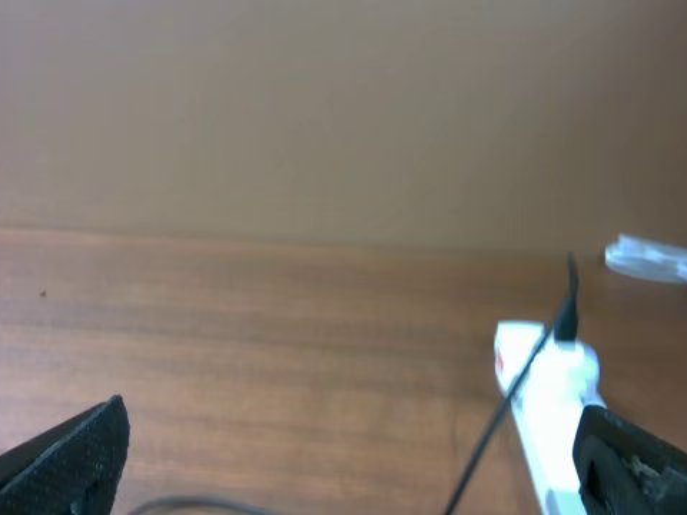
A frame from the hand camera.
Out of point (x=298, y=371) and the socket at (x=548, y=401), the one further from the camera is point (x=298, y=371).
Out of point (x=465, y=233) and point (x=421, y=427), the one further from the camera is point (x=465, y=233).
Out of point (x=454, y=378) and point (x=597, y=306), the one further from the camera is point (x=597, y=306).
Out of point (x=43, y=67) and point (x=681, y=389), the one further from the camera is point (x=43, y=67).
